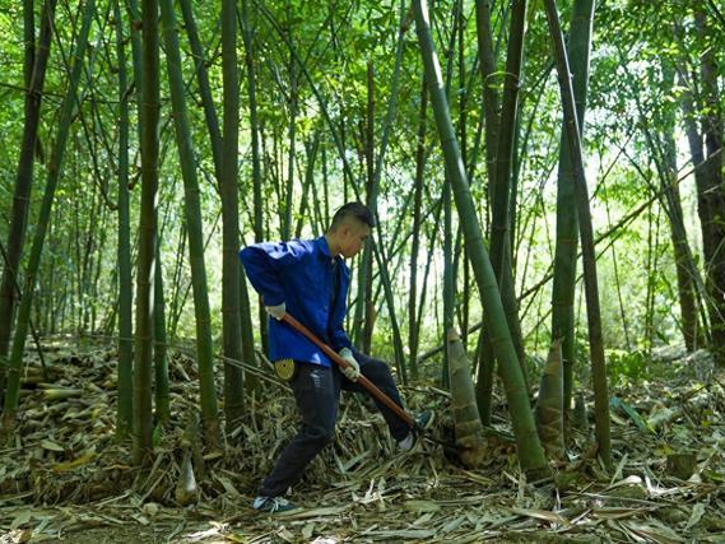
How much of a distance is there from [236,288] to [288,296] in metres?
0.20

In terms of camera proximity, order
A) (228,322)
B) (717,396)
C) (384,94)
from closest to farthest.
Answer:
(228,322), (717,396), (384,94)

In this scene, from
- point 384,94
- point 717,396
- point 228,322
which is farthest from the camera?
point 384,94

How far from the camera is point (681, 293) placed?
6728 mm

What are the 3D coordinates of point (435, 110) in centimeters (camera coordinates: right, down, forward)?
(24, -54, 267)

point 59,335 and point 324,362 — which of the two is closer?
point 324,362

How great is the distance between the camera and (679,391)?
4005 millimetres

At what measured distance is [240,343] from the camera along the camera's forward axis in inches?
124

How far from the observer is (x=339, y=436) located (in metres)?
3.30

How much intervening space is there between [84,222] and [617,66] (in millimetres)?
4664

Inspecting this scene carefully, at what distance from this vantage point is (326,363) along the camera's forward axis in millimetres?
2940

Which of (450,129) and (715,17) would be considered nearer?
(450,129)

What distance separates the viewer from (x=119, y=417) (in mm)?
3387

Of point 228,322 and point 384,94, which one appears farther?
point 384,94

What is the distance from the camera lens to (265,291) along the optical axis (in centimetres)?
287

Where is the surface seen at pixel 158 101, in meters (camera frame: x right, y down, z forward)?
(-0.69, -0.57, 2.69)

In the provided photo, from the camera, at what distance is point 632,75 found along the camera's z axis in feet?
16.6

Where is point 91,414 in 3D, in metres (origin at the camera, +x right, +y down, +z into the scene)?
(-1.32, 0.69, 3.89)

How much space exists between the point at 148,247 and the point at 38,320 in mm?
4744

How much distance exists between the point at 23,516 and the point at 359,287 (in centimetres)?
181

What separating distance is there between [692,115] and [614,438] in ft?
8.72

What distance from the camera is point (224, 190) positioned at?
305 cm

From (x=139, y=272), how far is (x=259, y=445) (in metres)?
0.86
